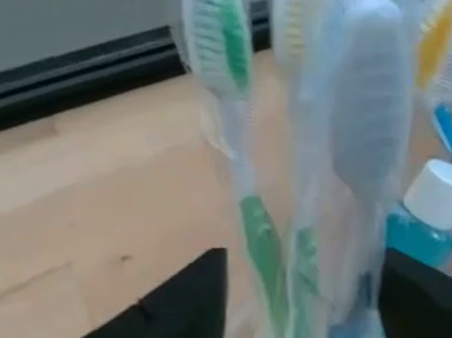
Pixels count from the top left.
Looking down the gripper's axis, the fingertips are behind the white cap located at 442,189 by 6.7 centimeters.
The estimated depth of the toothbrush located at 218,22 from the camera is 10.5 centimeters.
The sideways correction needed to align the end effector with the toothbrush located at 218,22 is 1.9 centimeters left.
Measured sideways from the fingers, the position of the white cap located at 442,189 is 6.2 centimeters right.
The up/down offset of the toothbrush located at 218,22 from the tool axis, in the gripper frame, is 5.5 centimeters up.
